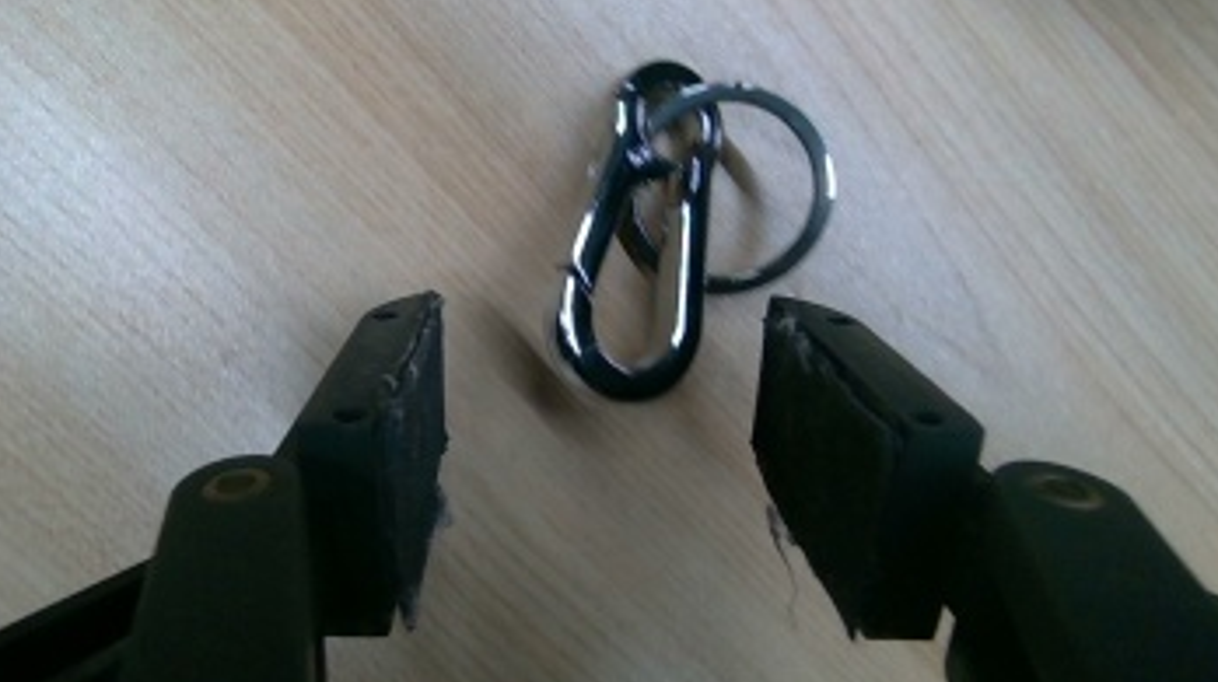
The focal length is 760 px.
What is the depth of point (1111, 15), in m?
0.120
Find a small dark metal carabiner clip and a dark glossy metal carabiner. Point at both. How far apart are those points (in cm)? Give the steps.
Small dark metal carabiner clip: pixel (649, 120), depth: about 10.8 cm
Dark glossy metal carabiner: pixel (631, 382), depth: about 10.9 cm
Offset in the image plane: about 3.7 cm
Depth offset = 10.9 - 10.8 = 0.1 cm
Straight-line distance = sqrt(offset in the image plane^2 + depth offset^2) = sqrt(3.7^2 + 0.1^2) = 3.7 cm
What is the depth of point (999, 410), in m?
0.122
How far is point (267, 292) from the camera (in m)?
0.110
